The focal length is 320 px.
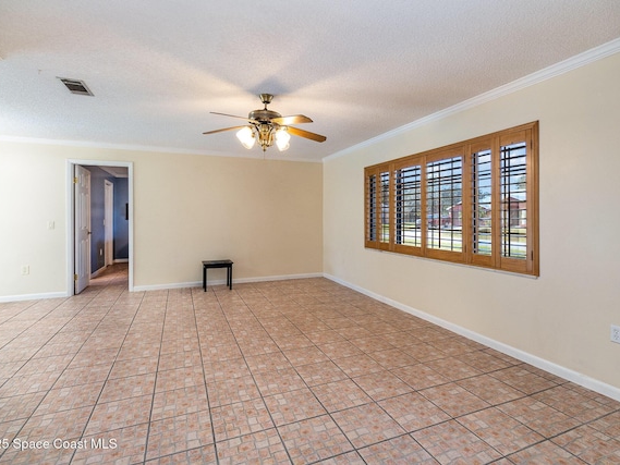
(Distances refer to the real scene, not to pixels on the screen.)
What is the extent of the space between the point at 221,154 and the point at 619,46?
525 cm

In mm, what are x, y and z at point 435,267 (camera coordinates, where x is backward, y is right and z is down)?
(-3784, 1476, 409)

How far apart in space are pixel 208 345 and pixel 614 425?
10.3ft

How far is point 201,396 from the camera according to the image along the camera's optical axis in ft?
7.61

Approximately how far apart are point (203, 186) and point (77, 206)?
6.37 feet

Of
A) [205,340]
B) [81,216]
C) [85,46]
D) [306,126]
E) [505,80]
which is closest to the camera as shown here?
[85,46]

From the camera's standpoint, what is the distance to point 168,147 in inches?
217

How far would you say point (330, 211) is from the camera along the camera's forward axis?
21.0ft

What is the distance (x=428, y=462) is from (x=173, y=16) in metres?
2.86

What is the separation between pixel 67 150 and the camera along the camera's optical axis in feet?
16.9

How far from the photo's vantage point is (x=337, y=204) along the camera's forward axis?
6134mm

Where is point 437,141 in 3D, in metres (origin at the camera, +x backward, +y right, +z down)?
(-3.72, 1.48, -1.06)

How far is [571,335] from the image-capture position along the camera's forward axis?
2461 millimetres

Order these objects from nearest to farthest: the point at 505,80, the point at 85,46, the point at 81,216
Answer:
the point at 85,46, the point at 505,80, the point at 81,216

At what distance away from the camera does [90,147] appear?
5256mm

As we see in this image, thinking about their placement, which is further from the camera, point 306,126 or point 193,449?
point 306,126

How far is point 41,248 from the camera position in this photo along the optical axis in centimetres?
505

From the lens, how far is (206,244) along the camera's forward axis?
593cm

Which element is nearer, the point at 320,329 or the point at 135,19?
the point at 135,19

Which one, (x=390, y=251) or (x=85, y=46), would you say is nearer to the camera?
(x=85, y=46)

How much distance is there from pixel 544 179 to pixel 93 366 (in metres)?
4.07

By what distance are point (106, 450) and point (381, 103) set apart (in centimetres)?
349

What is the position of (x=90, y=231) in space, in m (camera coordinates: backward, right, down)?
(-6.28, -4.16, -0.02)
